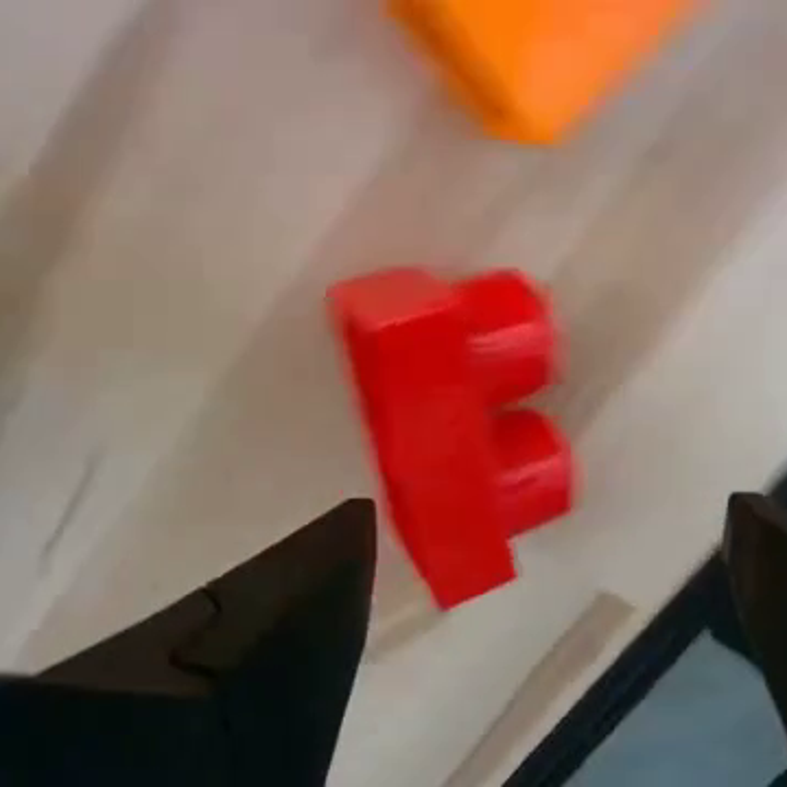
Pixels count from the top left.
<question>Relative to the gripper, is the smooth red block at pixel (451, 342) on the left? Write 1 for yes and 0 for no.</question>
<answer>1</answer>
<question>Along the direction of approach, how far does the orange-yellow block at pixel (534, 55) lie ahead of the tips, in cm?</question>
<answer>2.1</answer>
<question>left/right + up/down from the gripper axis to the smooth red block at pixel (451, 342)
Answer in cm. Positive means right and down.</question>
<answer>[-1.7, -2.3]</answer>
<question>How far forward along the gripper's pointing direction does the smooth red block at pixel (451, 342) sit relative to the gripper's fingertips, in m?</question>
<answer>0.021</answer>
